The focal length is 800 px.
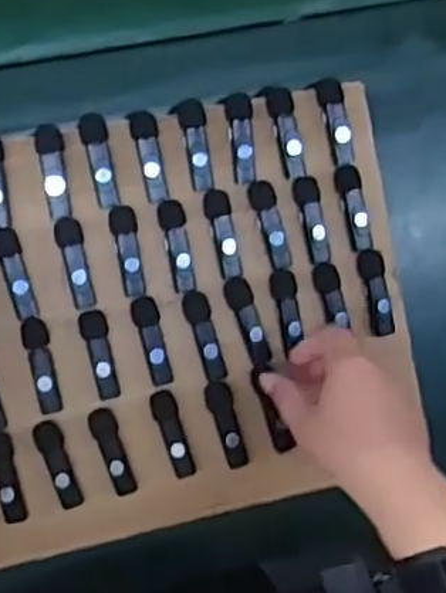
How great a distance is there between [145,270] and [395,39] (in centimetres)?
27.1

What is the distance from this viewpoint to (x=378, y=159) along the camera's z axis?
611 mm

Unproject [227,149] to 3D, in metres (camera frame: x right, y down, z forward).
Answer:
(0.004, -0.106, 0.579)

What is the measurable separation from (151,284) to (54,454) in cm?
13.8

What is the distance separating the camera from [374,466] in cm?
47.6

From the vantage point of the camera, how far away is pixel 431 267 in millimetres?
640

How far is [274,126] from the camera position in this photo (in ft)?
1.93

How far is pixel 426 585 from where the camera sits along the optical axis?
436mm

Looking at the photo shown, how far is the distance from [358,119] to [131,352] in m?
0.24

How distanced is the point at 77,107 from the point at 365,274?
0.819ft

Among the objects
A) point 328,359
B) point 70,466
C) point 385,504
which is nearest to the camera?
point 385,504

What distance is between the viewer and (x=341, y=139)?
589 millimetres

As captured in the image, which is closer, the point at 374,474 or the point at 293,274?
the point at 374,474

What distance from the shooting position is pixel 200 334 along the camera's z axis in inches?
22.82

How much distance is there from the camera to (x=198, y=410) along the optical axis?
0.58 m

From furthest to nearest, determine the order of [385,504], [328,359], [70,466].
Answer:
[70,466]
[328,359]
[385,504]

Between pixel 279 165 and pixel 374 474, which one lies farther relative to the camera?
pixel 279 165

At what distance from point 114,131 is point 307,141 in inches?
5.68

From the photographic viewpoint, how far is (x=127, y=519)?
1.903 feet

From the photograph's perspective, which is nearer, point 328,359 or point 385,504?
point 385,504

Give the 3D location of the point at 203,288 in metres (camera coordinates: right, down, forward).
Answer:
(-0.014, -0.006, 0.579)

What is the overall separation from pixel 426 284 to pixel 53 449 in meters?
0.32

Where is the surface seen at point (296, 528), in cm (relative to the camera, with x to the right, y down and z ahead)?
(6.4, 20.4, 71.4)
